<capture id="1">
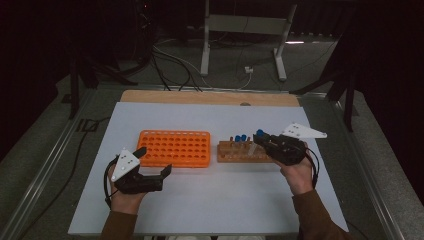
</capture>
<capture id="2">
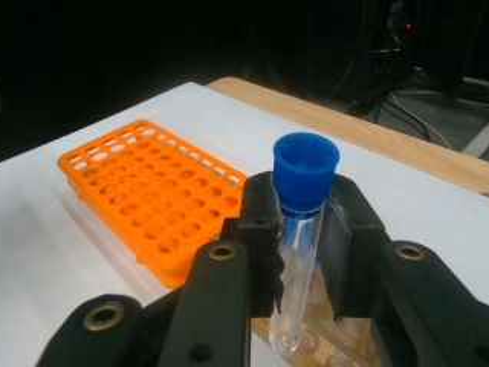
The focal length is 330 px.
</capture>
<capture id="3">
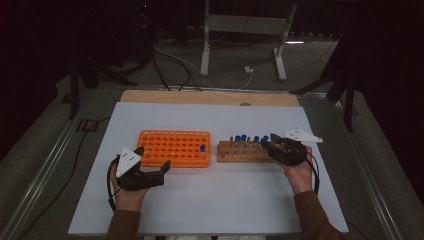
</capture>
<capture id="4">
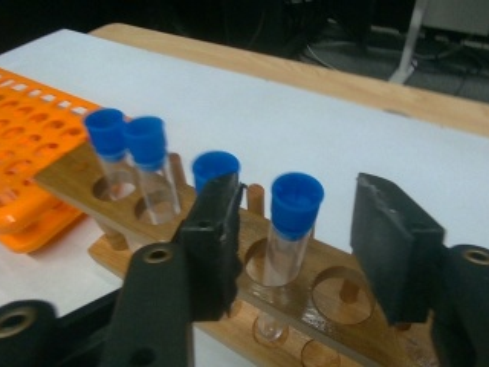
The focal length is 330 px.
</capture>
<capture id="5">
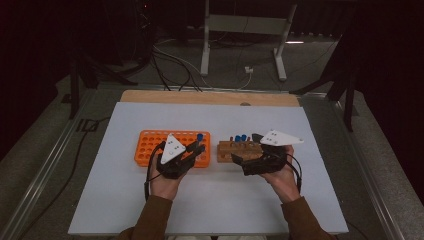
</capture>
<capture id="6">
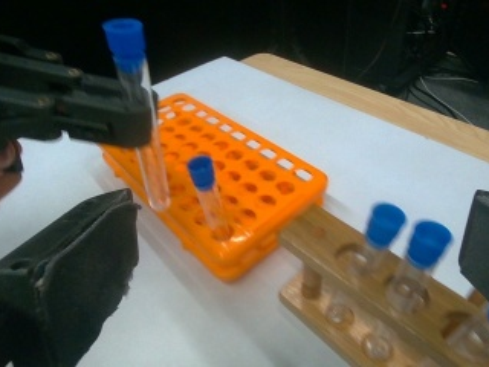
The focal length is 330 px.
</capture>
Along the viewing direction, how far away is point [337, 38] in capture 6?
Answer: It's about 1.473 meters away.
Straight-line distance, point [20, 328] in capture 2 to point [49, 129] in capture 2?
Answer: Somewhere around 0.936 meters.
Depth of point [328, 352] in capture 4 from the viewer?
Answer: Estimated at 0.169 meters.
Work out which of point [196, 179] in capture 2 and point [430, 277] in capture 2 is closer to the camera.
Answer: Point [430, 277] in capture 2 is closer.
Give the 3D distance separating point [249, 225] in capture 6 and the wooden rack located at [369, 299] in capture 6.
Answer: Best guess: 0.112 meters.
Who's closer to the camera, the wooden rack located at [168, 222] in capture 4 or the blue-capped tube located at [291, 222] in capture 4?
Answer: the blue-capped tube
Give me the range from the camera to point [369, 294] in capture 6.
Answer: Looks like 0.164 meters.
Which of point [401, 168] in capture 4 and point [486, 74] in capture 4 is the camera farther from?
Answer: Farther: point [486, 74] in capture 4
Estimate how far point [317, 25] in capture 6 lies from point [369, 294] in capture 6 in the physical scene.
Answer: Just about 1.548 meters.
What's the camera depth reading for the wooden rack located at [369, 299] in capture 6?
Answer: 0.162 meters.
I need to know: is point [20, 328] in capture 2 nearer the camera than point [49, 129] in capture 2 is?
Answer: yes
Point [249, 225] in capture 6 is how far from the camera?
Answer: Somewhere near 0.255 meters.
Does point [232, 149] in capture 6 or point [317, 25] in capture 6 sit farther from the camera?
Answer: Point [317, 25] in capture 6 is deeper.
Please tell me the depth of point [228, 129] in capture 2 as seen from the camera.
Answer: Estimated at 0.514 meters.
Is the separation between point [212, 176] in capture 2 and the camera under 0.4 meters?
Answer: yes
